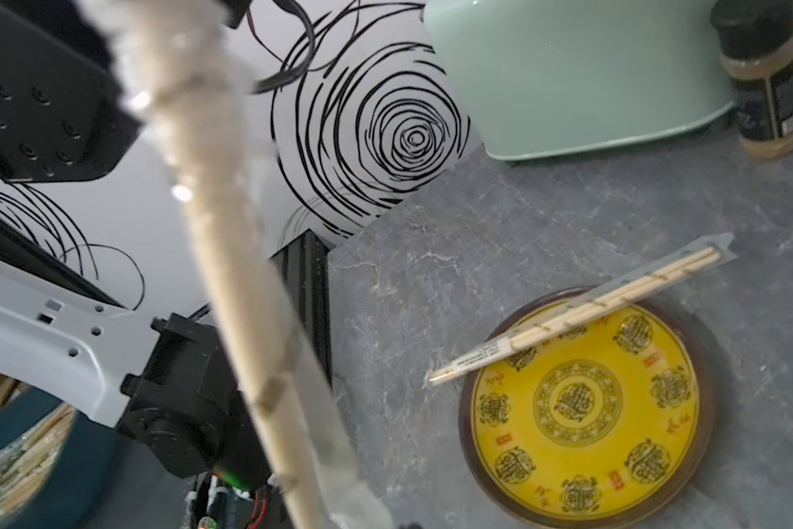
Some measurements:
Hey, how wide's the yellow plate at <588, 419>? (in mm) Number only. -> 139
